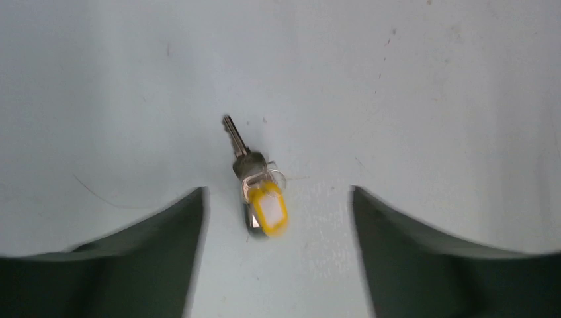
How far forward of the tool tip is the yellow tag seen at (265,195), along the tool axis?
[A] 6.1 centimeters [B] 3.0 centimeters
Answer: B
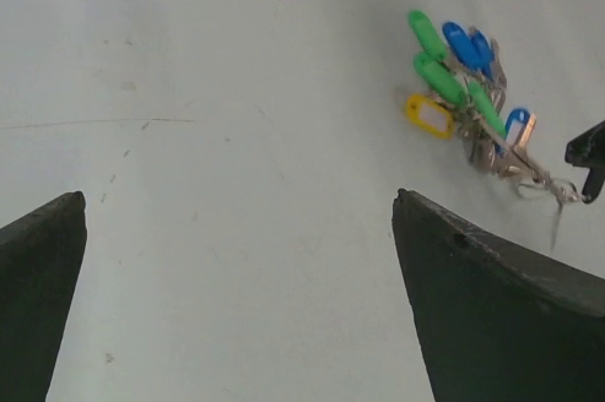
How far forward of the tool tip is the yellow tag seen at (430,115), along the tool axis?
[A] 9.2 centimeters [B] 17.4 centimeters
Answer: B
